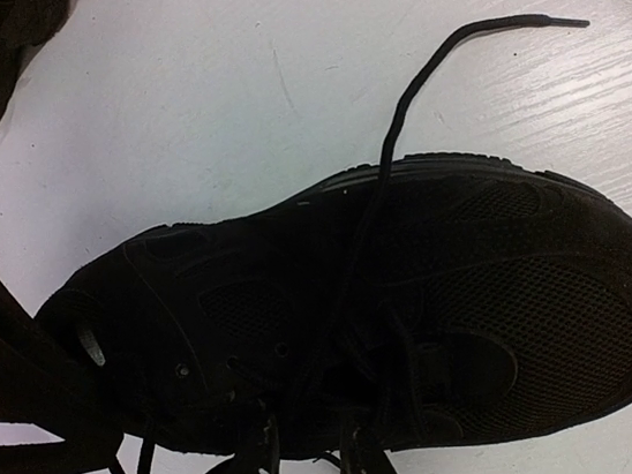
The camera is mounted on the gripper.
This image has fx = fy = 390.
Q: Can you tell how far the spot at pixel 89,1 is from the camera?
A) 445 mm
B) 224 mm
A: B
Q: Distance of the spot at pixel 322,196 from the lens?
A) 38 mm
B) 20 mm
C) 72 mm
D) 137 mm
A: D
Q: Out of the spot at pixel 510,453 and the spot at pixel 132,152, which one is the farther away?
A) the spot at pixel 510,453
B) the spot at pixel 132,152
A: B
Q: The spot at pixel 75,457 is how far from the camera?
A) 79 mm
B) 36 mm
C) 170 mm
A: A
